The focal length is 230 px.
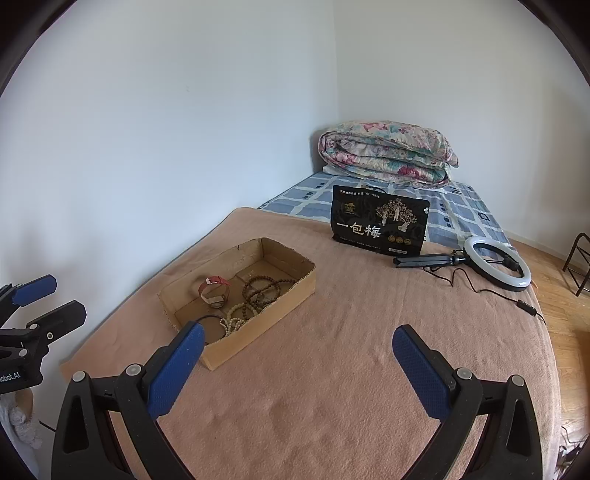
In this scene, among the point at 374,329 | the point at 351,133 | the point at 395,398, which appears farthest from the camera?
the point at 351,133

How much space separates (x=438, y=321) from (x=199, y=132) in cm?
72.2

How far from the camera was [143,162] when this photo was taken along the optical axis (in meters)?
0.400

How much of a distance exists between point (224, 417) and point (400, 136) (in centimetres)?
120.3

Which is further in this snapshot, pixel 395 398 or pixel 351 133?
pixel 351 133

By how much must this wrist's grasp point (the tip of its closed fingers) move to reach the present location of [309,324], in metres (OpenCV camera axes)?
(0.022, 0.080, 0.247)

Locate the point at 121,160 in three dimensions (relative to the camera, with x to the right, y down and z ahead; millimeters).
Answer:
(-376, -206, 346)

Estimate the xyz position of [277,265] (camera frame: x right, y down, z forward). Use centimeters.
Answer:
(-4.2, 2.1, 49.8)

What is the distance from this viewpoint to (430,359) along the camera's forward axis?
0.074 m

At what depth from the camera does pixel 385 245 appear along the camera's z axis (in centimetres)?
52.1

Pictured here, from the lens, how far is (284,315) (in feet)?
1.273

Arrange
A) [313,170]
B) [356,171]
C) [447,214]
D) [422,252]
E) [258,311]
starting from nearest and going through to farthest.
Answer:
[258,311], [422,252], [447,214], [356,171], [313,170]

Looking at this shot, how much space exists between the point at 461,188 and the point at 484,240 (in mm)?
825

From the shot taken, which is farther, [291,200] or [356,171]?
[356,171]

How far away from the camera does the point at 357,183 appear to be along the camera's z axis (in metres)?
1.051

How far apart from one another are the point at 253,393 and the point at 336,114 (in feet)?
5.413

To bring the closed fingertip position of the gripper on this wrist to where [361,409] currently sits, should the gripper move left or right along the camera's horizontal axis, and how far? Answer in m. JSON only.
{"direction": "right", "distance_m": 0.086}

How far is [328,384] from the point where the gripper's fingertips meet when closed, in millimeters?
214

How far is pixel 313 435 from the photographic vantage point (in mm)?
220

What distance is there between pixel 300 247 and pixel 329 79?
126.5 centimetres

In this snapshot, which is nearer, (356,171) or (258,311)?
(258,311)

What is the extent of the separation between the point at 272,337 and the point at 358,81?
5.399 feet

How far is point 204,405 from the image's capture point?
0.253 metres

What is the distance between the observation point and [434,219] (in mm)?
726

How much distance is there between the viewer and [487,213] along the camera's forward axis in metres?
0.814

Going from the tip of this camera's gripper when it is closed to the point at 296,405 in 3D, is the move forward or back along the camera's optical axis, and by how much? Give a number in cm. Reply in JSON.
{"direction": "forward", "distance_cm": 12.8}

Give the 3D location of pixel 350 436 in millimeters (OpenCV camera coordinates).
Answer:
(69, 228, 213)
